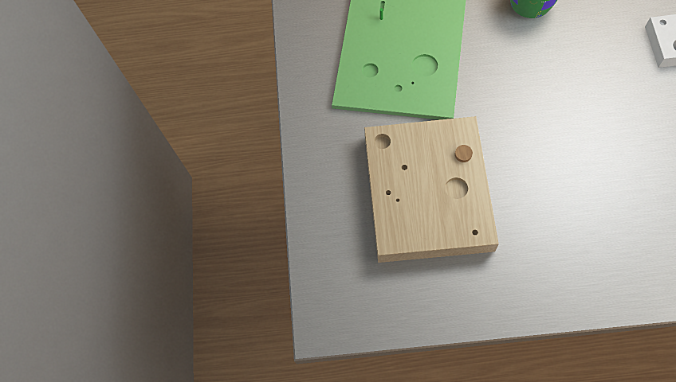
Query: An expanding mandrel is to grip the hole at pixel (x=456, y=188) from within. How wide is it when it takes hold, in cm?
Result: Approximately 3 cm
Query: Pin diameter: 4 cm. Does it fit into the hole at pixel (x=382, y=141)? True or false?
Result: False
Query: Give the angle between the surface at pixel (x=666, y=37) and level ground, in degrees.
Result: Approximately 0 deg
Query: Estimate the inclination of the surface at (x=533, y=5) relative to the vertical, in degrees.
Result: Approximately 6 deg
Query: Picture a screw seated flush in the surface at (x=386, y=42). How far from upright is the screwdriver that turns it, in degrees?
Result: Approximately 0 deg
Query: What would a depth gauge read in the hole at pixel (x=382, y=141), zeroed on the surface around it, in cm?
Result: Approximately 1 cm
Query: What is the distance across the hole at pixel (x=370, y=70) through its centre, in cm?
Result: Approximately 2 cm
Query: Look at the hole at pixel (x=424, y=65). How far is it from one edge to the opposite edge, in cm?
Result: Approximately 4 cm
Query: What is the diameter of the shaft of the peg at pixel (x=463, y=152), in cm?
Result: Approximately 2 cm
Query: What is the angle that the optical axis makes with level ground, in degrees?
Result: Approximately 68 deg
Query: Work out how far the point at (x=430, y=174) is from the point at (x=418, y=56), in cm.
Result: Approximately 19 cm
